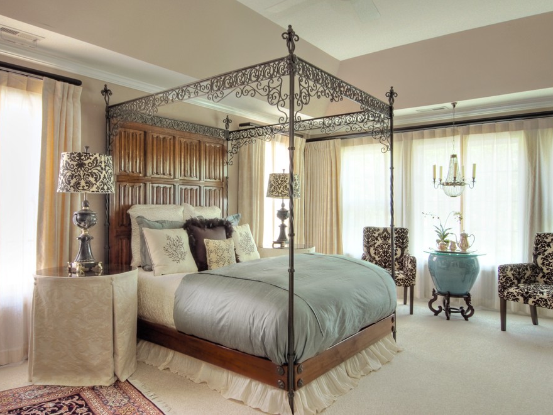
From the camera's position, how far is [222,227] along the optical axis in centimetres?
397

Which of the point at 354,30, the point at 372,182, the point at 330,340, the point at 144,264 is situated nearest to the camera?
the point at 330,340

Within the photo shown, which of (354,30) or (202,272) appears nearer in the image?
(202,272)

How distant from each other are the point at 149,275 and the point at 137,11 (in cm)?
212

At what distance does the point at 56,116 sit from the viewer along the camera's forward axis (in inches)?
127

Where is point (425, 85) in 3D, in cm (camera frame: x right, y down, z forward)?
(178, -145, 467)

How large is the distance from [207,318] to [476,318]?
335cm

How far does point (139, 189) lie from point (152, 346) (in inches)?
62.1

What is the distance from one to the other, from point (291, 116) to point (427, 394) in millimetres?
2070

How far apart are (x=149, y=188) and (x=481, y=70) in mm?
3801

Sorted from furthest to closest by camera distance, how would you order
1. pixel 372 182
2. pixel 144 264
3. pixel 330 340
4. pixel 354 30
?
1. pixel 372 182
2. pixel 354 30
3. pixel 144 264
4. pixel 330 340

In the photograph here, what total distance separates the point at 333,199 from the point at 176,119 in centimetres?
283

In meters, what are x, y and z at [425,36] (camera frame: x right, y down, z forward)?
(1.64, -1.89, 4.32)

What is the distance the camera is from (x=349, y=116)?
4.13m

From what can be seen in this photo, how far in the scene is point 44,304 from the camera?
2714 mm

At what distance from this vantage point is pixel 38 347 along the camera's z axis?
2708 millimetres

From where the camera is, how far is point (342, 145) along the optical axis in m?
6.17

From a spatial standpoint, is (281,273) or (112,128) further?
(112,128)

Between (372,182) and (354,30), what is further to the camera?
(372,182)

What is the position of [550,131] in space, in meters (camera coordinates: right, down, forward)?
(3.18, -0.88, 4.51)

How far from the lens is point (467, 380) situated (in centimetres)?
288

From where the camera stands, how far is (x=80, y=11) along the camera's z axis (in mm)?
2814

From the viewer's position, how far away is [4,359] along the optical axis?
302 cm
